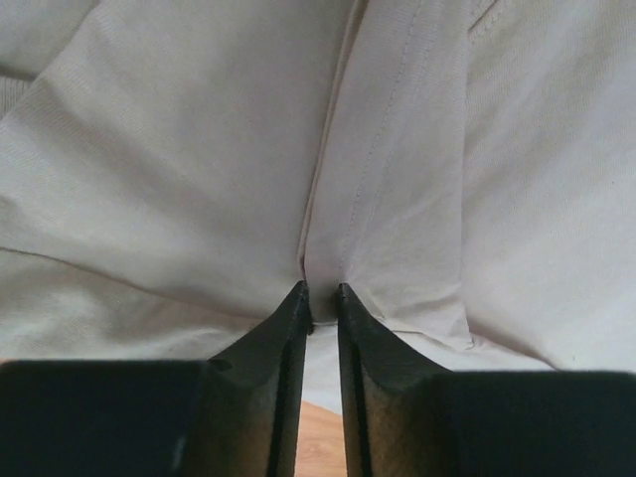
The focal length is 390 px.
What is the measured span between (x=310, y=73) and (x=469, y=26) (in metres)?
0.05

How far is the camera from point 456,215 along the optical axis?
14.5 centimetres

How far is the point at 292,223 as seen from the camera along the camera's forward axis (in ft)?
0.46

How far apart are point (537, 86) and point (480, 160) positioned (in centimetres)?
2.9

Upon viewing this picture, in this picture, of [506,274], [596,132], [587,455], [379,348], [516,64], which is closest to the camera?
[587,455]

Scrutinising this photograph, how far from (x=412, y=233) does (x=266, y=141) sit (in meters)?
0.06

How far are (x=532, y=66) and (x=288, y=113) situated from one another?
80 millimetres

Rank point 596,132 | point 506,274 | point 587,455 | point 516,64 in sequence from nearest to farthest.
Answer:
point 587,455 < point 516,64 < point 596,132 < point 506,274

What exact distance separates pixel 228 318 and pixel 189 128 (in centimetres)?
7.6

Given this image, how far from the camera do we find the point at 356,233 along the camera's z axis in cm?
13.9

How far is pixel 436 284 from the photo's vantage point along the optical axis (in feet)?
0.53

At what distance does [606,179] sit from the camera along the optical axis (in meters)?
0.17

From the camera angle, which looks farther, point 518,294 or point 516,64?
point 518,294

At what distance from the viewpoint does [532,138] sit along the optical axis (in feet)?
0.47

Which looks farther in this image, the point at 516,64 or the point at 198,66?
the point at 516,64

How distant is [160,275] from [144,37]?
0.08 meters

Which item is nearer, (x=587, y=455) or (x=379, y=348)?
(x=587, y=455)

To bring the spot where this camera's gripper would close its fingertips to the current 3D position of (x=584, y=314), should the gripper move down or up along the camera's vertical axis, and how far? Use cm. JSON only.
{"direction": "down", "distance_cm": 2.5}

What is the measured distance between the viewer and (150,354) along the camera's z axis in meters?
0.14

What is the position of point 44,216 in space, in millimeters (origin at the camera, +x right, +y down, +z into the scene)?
(-84, -8, 115)

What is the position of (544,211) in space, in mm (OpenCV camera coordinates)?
(97, -13, 169)

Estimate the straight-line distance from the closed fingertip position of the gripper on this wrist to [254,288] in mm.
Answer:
27

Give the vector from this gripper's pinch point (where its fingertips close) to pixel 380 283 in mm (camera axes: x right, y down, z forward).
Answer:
(23, -3, 6)

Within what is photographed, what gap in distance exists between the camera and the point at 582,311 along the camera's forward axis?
23.5 cm

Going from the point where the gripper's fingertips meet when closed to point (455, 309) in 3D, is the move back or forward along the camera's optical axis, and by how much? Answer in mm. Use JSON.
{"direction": "forward", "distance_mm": 21}

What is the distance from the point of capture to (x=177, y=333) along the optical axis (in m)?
0.14

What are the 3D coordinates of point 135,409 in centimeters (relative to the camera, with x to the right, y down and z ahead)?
(-1.5, 1.4, 3.1)
